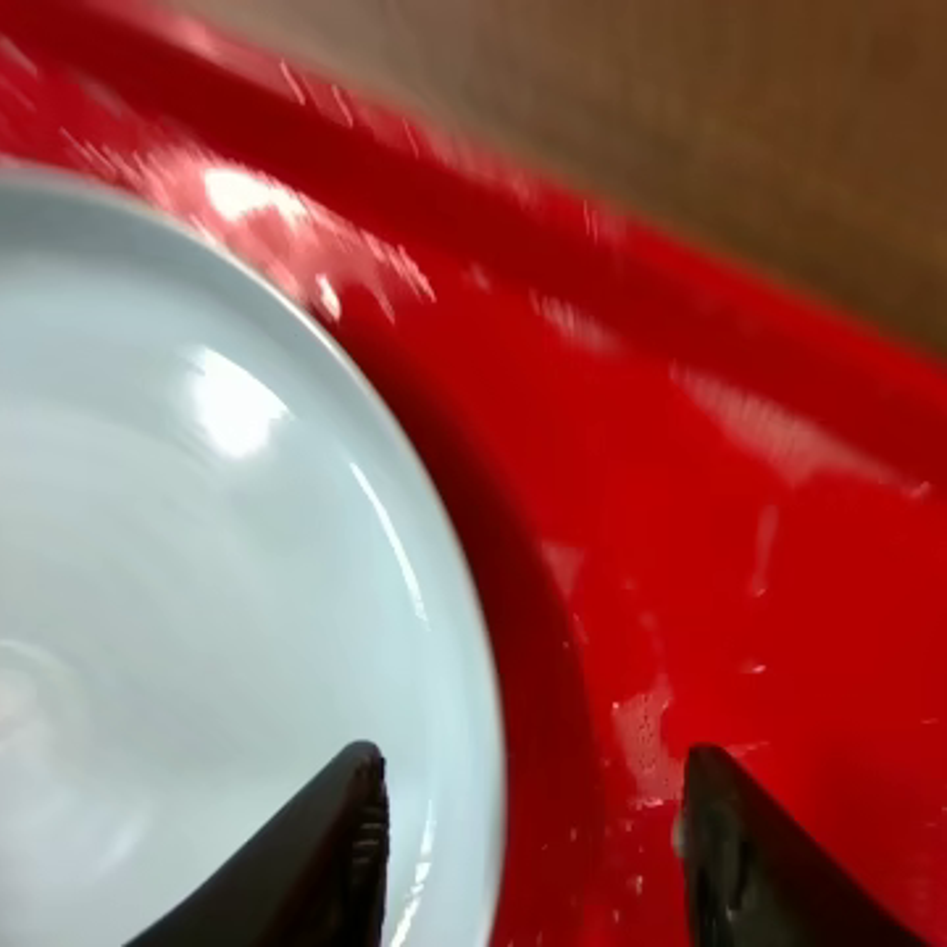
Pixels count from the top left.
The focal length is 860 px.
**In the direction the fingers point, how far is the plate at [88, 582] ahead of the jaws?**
Along where the gripper points, the separation between its tips and the plate at [88, 582] is 4.8 centimetres.

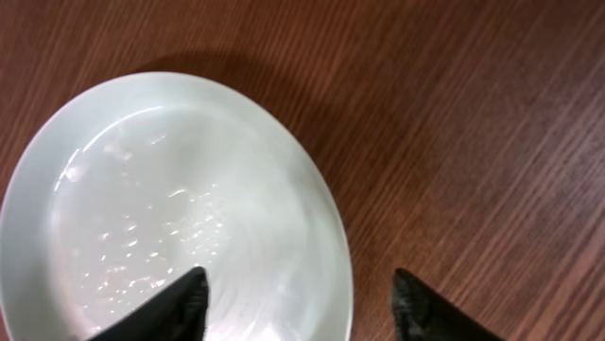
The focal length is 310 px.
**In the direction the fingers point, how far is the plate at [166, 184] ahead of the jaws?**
Along where the gripper points, the separation between its tips and the plate at [166, 184] is 7.1 centimetres.

